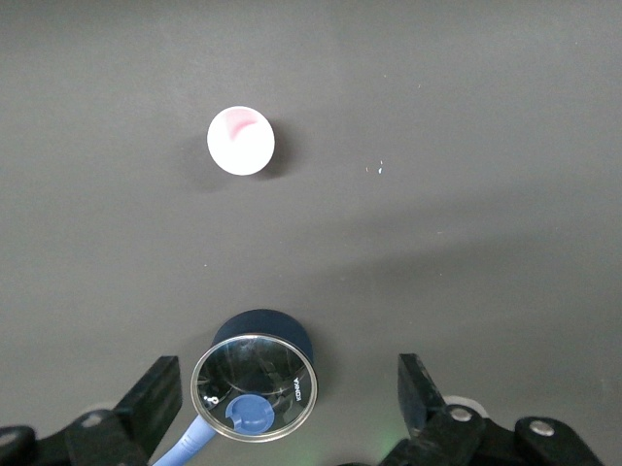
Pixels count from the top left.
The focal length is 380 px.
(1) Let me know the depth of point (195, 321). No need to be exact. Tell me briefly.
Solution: Around 57 centimeters.
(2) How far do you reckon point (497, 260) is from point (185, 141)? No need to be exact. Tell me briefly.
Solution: Looks like 48 centimeters.
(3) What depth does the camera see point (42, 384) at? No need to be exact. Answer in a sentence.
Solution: I'd estimate 60 centimeters.
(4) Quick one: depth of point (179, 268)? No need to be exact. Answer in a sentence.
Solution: I'd estimate 55 centimeters.
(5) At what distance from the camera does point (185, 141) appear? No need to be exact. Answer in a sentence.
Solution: The camera is 50 centimeters from point (185, 141).
